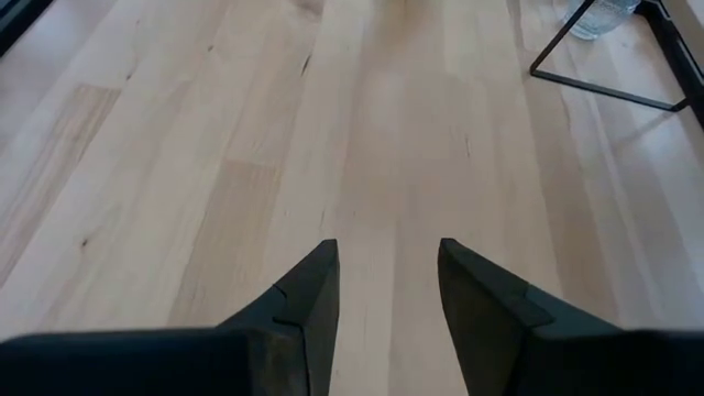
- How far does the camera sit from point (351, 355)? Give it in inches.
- about 9.0 in
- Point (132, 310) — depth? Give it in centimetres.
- about 21.4 cm
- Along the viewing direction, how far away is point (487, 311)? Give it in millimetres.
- about 74 mm
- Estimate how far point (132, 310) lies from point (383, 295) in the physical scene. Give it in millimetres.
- about 159 mm
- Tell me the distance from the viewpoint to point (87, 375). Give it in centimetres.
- about 3.7 cm
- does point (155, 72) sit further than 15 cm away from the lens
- yes
